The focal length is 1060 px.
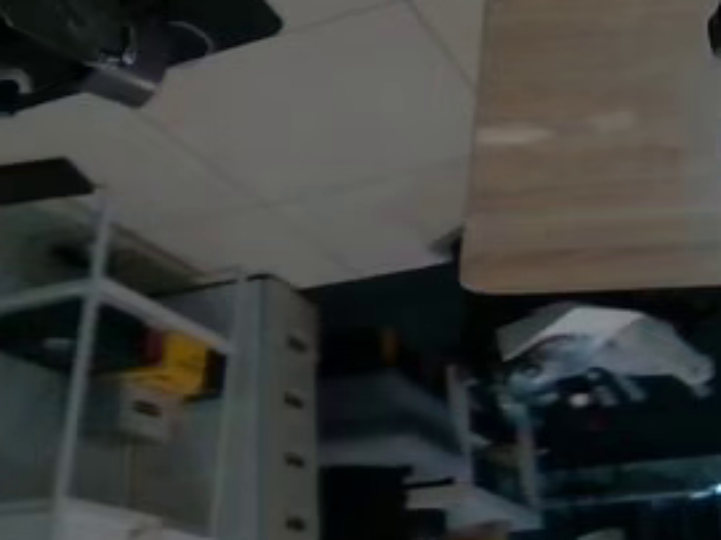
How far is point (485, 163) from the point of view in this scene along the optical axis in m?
0.46

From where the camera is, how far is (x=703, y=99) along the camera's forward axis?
1.348 ft

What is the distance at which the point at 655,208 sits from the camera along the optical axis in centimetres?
51.4

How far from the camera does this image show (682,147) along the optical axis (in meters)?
0.45

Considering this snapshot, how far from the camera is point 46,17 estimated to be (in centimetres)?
9.3

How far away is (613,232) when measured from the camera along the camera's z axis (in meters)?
0.54

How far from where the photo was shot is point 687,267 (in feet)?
1.94

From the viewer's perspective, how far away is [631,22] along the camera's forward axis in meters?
0.35

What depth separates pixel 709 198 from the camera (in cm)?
50.3
